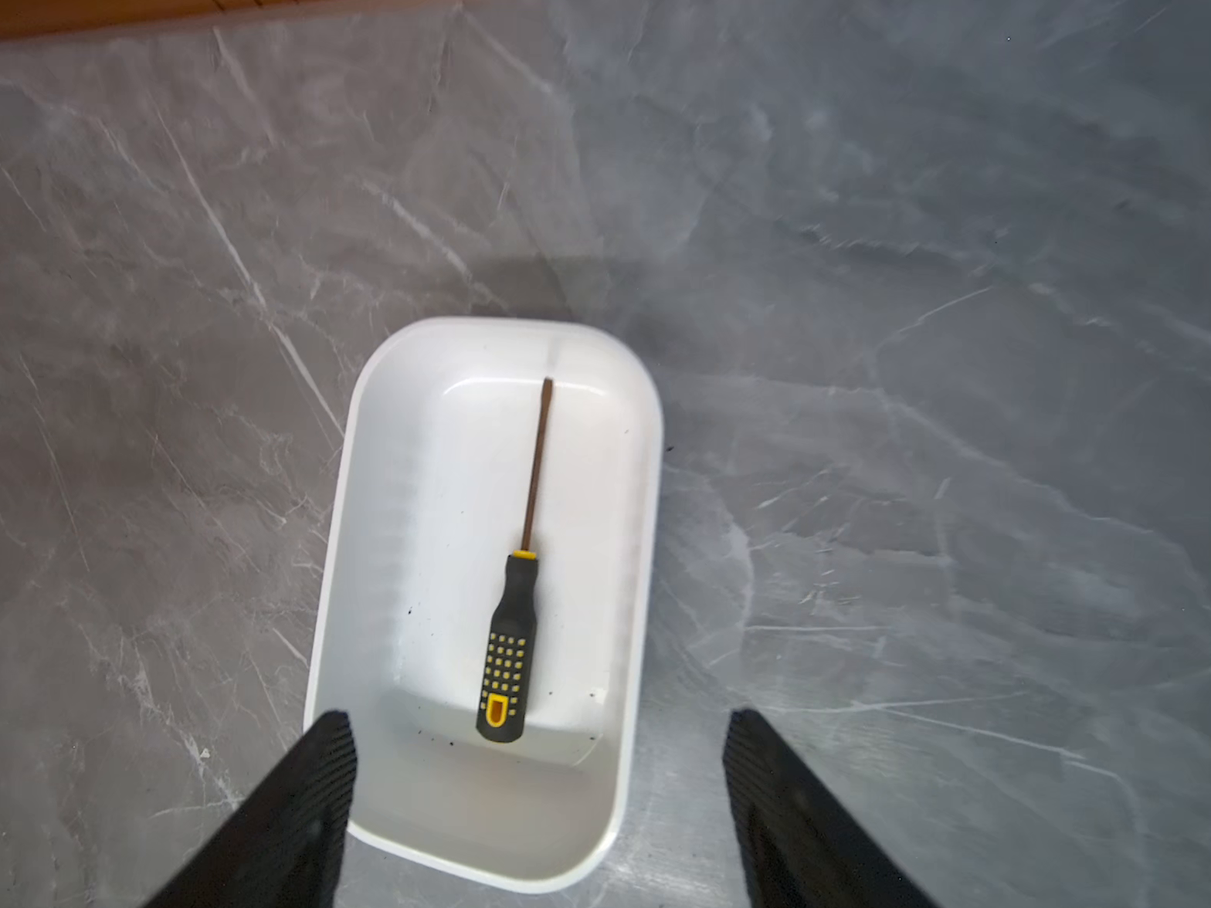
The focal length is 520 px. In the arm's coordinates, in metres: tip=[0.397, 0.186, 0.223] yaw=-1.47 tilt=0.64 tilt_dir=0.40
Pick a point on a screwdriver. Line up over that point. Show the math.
Screwdriver: at (512, 624)
Spot straight below the gripper: (626, 620)
Gap right in the picture ~ -0.067 m
Gap up in the picture ~ -0.011 m
Picture right, in the arm's axes = (cos(yaw), sin(yaw)) = (cos(-1.47), sin(-1.47)) = (0.101, -0.995)
Picture up, in the arm's axes = (-sin(yaw), cos(yaw)) = (0.995, 0.101)
Move = gap right * picture right + gap up * picture up = -0.067 * (0.101, -0.995) + (-0.011) * (0.995, 0.101) = (-0.018, 0.066) m
Goal = tip + move = (0.397, 0.186) + (-0.018, 0.066) = (0.379, 0.252) m
Length of the move = sqrt((-0.018)**2 + 0.066**2) = 0.068 m
Lined up to begin with (within 0.02 m)? 0.068 >= 0.02, so no
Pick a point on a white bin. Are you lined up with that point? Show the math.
White bin: at (501, 814)
Spot straight below the gripper: (626, 620)
Gap right in the picture ~ -0.065 m
Gap up in the picture ~ -0.093 m
Picture right, in the arm's axes = (cos(yaw), sin(yaw)) = (cos(-1.47), sin(-1.47)) = (0.101, -0.995)
Picture up, in the arm's axes = (-sin(yaw), cos(yaw)) = (0.995, 0.101)
Move = gap right * picture right + gap up * picture up = -0.065 * (0.101, -0.995) + (-0.093) * (0.995, 0.101) = (-0.099, 0.055) m
Goal = tip + move = (0.397, 0.186) + (-0.099, 0.055) = (0.298, 0.241) m
Length of the move = sqrt((-0.099)**2 + 0.055**2) = 0.113 m
Lined up (within 0.02 m)? 0.113 >= 0.02, so no
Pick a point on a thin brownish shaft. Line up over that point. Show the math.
Thin brownish shaft: at (547, 380)
Spot straight below the gripper: (626, 620)
Gap right in the picture ~ -0.051 m
Gap up in the picture ~ 0.122 m
Picture right, in the arm's axes = (cos(yaw), sin(yaw)) = (cos(-1.47), sin(-1.47)) = (0.101, -0.995)
Picture up, in the arm's axes = (-sin(yaw), cos(yaw)) = (0.995, 0.101)
Move = gap right * picture right + gap up * picture up = -0.051 * (0.101, -0.995) + 0.122 * (0.995, 0.101) = (0.116, 0.063) m
Goal = tip + move = (0.397, 0.186) + (0.116, 0.063) = (0.513, 0.249) m
Length of the move = sqrt(0.116**2 + 0.063**2) = 0.132 m
Lined up to begin with (within 0.02 m)? 0.132 >= 0.02, so no
